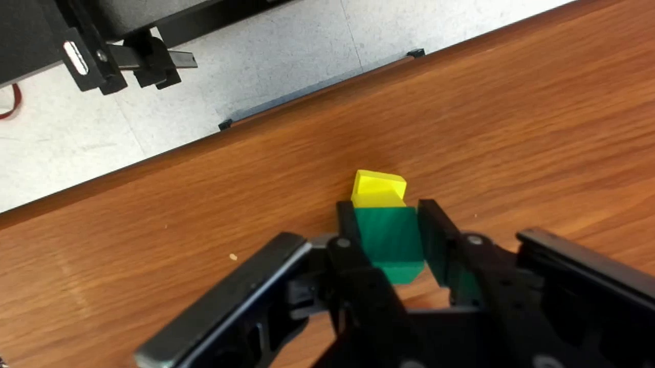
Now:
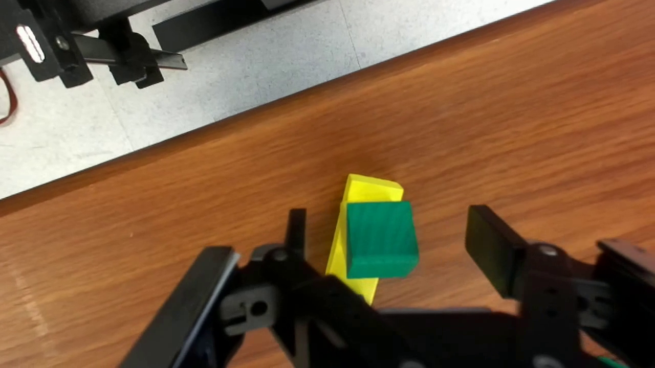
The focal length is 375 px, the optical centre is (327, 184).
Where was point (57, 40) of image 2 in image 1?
[98, 53]
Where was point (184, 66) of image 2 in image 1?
[195, 64]
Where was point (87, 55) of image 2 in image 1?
[120, 64]
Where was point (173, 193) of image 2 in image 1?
[203, 189]
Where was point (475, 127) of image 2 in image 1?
[471, 127]
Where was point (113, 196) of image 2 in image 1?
[150, 192]
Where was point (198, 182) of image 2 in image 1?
[225, 179]
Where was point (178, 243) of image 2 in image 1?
[208, 233]
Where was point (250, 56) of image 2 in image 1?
[251, 48]
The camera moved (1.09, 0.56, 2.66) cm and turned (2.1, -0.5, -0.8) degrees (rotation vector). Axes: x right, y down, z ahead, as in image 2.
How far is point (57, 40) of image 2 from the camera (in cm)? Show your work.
Same point in image 1: (98, 53)
Lens distortion: small
Without the rotation = (98, 53) rotated by (-2.1, 0.5, 0.8) degrees = (107, 66)
Disparity in x = 107 - 57 = 50 px
Pixels from centre = 107 - 327 = -220 px
Depth = (focal length × move right - pixels from centre × move ahead) / disparity = (375 × 1.09 - (-220) × 2.66) / 50 = (408.75 - (-585.2)) / 50 = 993.95 / 50 = 19.9 cm
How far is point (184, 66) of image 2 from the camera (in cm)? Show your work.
Same point in image 1: (195, 64)
Lens distortion: small
Without the rotation = (195, 64) rotated by (-2.1, 0.5, 0.8) degrees = (202, 78)
Disparity in x = 202 - 184 = 18 px
Pixels from centre = 202 - 327 = -125 px
Depth = (focal length × move right - pixels from centre × move ahead) / disparity = (375 × 1.09 - (-125) × 2.66) / 18 = (408.75 - (-332.5)) / 18 = 741.25 / 18 = 41.2 cm
